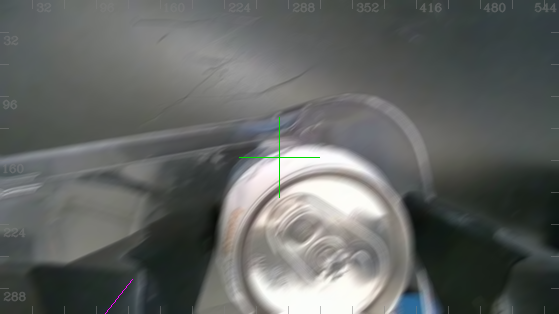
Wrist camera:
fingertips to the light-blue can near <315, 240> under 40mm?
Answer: yes
